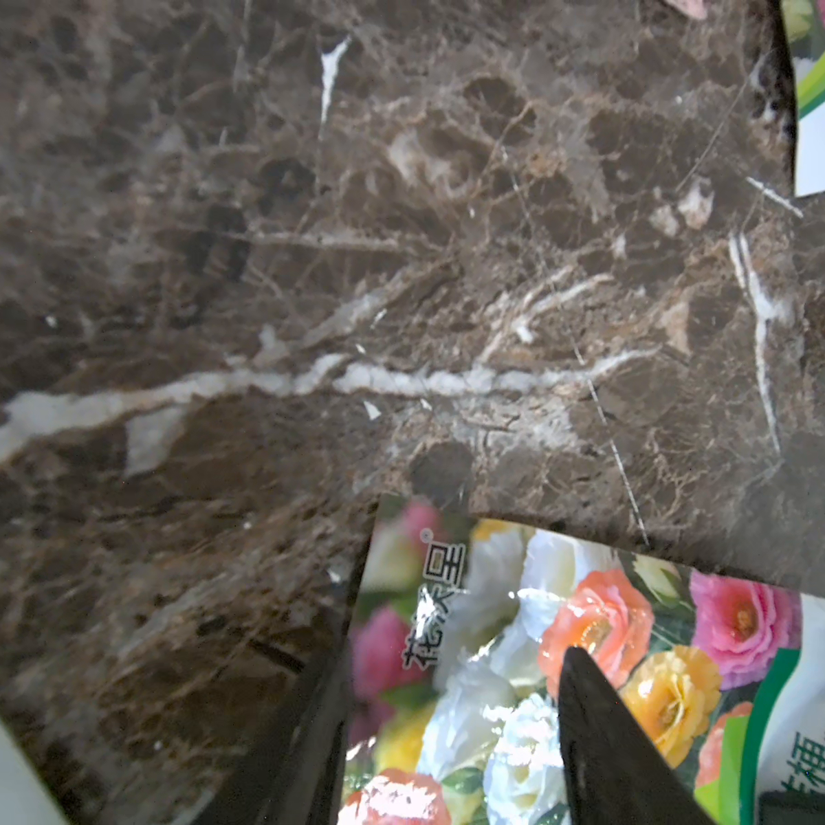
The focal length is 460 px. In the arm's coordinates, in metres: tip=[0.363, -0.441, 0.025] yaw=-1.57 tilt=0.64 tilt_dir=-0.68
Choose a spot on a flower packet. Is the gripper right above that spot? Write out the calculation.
Flower packet: pixel (723, 657)
Where the gripper would land: (434, 654)
Offset right in the image ≈ 0.083 m
Offset up in the image ≈ -0.013 m
Image right, in the arm's axes = (cos(yaw), sin(yaw)) = (cos(-1.57), sin(-1.57)) = (0.001, -1.000)
Image up, in the arm's axes = (-sin(yaw), cos(yaw)) = (1.000, 0.001)
Move = offset right · image right + offset up · image up = 0.083 · (0.001, -1.000) + (-0.013) · (1.000, 0.001) = (-0.013, -0.083) m
Goal = tip + move = (0.363, -0.441) + (-0.013, -0.083) = (0.350, -0.524) m
Length of the move = √((-0.013)² + (-0.083)²) = 0.084 m
Lined up (within 0.02 m)? 0.084 ≥ 0.02, so no
